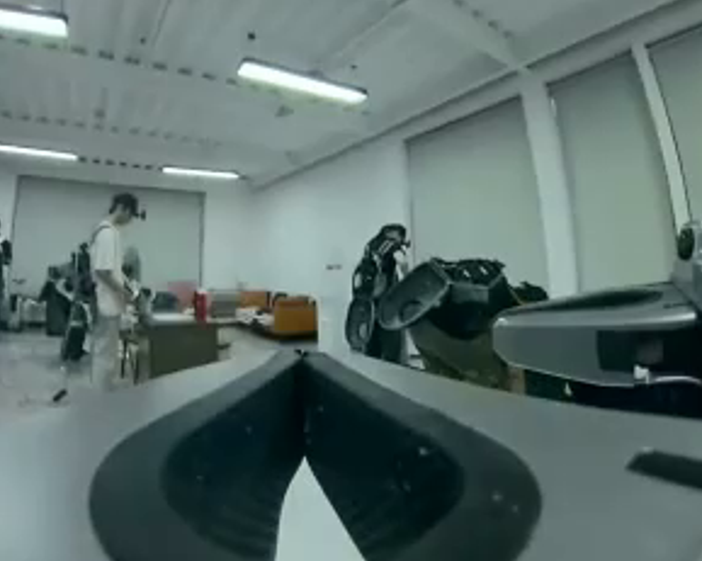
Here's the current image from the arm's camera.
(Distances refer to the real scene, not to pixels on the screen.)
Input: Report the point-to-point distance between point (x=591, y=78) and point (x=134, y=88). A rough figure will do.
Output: 4.5 m
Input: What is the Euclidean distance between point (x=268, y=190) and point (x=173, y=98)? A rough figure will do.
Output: 2.7 m
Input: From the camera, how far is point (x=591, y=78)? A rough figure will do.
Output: 2.7 m
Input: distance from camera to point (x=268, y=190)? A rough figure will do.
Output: 6.0 m
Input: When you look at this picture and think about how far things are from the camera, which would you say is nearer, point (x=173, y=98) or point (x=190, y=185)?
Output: point (x=173, y=98)
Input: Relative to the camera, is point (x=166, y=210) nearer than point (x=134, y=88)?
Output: nope
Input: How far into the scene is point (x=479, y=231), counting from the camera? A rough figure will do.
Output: 3.8 m
